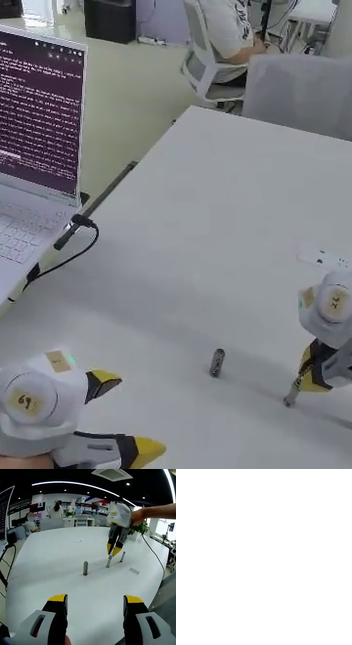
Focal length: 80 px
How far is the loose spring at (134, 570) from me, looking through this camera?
Looks like 331 mm.
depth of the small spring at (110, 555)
Maybe 314 mm.
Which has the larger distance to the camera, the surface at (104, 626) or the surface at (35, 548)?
I'd go with the surface at (35, 548).
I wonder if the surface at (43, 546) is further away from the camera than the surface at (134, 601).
Yes.
